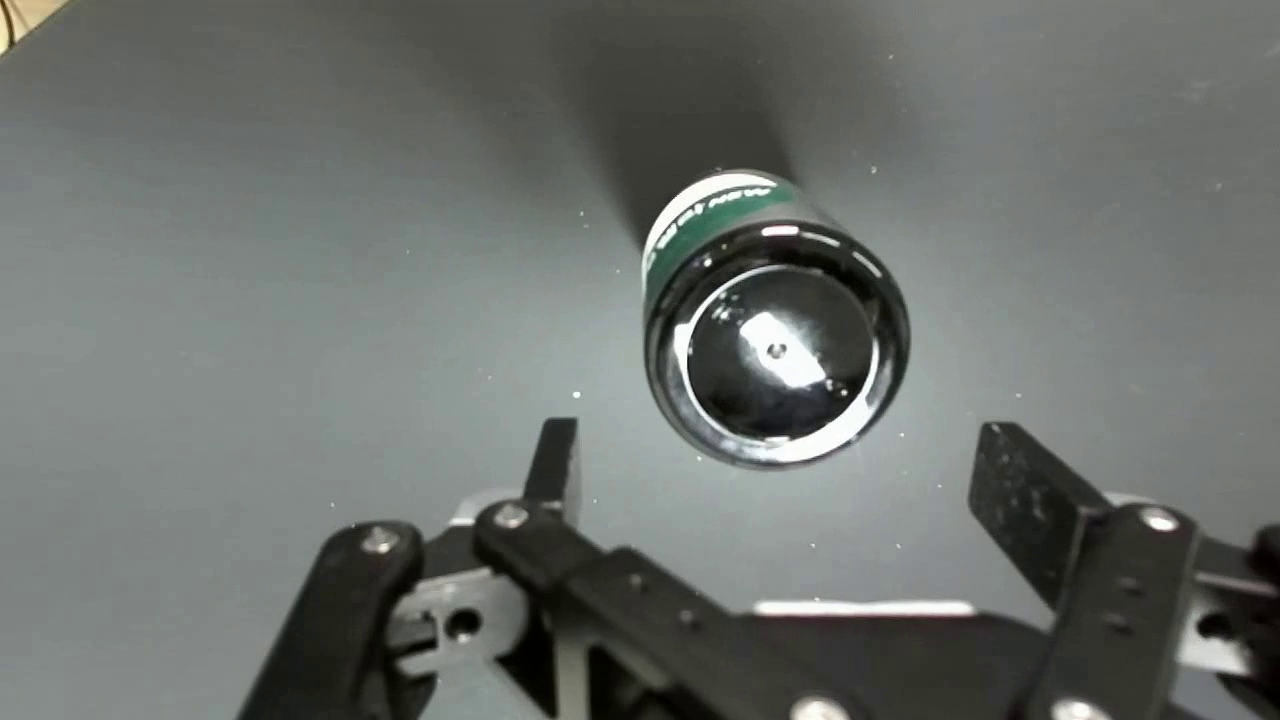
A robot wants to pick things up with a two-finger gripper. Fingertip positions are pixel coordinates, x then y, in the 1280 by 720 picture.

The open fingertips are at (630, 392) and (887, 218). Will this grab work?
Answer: Yes

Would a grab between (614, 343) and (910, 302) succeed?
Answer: Yes

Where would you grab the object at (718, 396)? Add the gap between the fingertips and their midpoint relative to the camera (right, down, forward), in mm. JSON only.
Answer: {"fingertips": [[620, 386], [910, 245]], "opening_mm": 89, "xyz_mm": [32, -13, 206]}

